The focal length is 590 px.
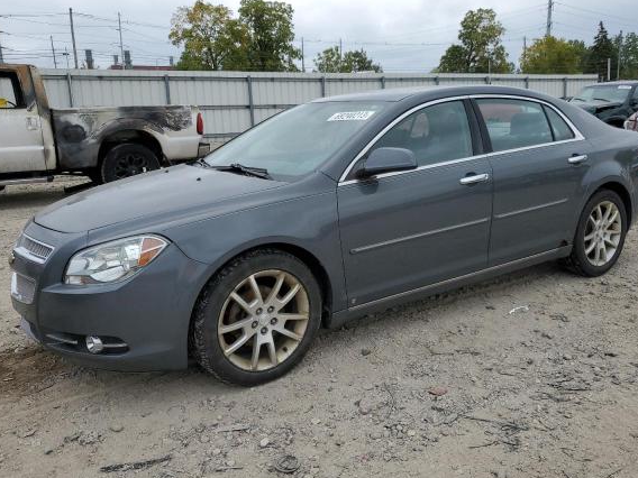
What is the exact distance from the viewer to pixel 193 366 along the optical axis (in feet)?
11.4

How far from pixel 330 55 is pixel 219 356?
228ft

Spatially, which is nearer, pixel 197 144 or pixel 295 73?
pixel 197 144

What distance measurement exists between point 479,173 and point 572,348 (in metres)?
1.25

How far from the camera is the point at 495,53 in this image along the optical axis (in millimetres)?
58575

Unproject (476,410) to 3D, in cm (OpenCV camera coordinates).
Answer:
(79, 86, 292)

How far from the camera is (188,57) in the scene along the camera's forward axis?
4843cm

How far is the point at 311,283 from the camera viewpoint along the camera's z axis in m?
3.27

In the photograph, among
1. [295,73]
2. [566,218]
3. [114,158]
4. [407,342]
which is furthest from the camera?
[295,73]

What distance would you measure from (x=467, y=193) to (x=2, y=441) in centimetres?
295

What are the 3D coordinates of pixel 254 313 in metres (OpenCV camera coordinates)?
(-0.34, 0.39, 3.11)

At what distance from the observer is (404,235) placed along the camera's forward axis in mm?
3568

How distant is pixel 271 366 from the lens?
322 cm

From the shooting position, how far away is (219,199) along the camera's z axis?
10.4 feet

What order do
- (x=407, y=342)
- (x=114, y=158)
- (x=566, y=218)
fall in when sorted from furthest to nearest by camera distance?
(x=114, y=158), (x=566, y=218), (x=407, y=342)

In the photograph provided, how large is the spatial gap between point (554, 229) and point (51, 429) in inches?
140

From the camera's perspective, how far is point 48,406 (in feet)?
10.2

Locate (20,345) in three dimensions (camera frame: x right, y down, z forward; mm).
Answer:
(-1943, 692, 3872)

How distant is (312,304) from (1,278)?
135 inches

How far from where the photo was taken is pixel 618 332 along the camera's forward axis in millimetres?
3747

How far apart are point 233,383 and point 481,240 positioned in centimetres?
192

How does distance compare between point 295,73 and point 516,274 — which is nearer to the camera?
point 516,274

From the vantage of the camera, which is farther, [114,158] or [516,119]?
[114,158]
